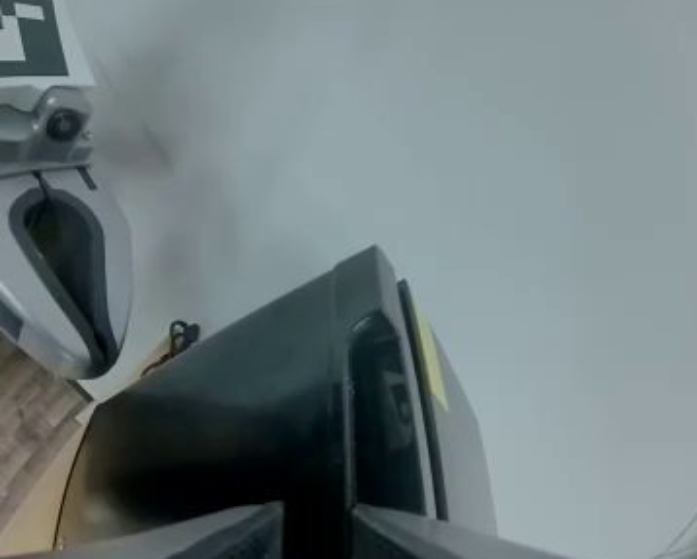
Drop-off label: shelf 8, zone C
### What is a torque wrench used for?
It is used to tighten a bolt or nut to a set amount of torque.

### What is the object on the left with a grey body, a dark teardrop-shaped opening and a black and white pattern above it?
Another robot gripper

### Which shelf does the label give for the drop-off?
Shelf 8

### How far is the spot at (219, 199) from where the picture was taken? Answer in inches. Answer in JSON.
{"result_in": 18.6}

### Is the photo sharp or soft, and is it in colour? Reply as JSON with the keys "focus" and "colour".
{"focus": "soft", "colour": true}

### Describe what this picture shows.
A dark, boxy appliance with a yellow strip near its edge stands against a plain pale grey background, with gripper parts visible at the left and bottom.

